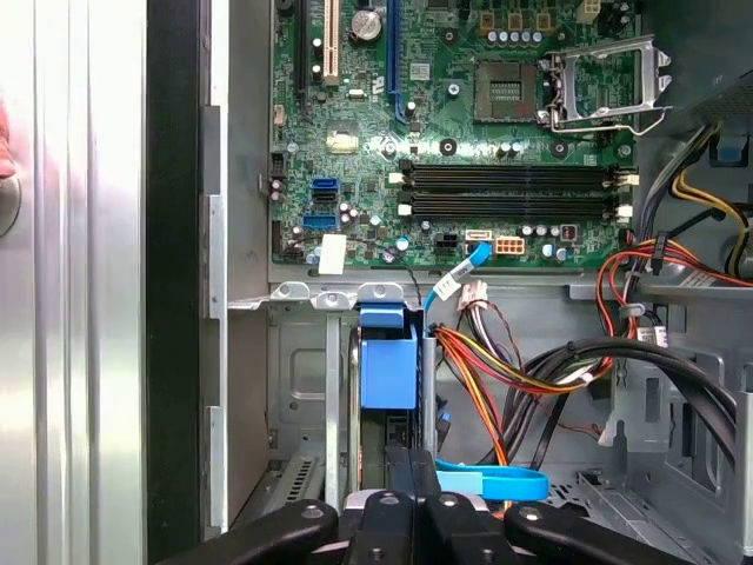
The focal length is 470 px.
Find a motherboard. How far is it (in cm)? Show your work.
Position in the image: (419, 147)
Edges: (272, 132), (632, 135)
Size in pixels = sqrt((632 - 272)^2 + (135 - 132)^2) = 360 px
True size ≈ 24.1 cm
Distance from the camera = focal length * true size / size in pixels = 470 * 24.1 / 360 = 31.5 cm
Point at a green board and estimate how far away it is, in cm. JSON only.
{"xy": [432, 61], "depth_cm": 31.1}
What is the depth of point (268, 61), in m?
0.314
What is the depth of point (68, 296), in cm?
33.9
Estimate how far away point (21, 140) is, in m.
0.333
